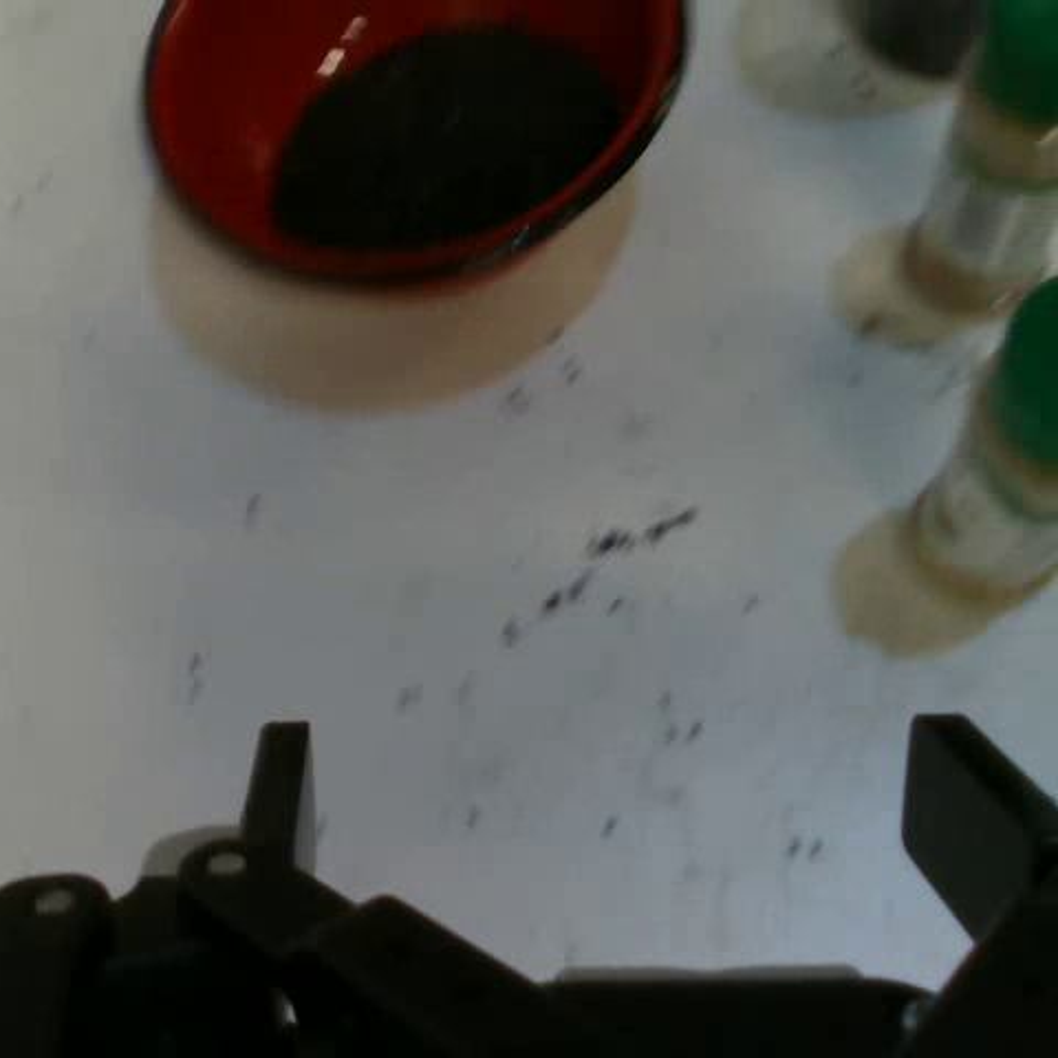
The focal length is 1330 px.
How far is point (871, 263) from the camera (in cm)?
38.6
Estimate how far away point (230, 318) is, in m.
0.42
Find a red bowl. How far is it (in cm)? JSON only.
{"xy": [232, 65], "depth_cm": 42.2}
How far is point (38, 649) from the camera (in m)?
0.39
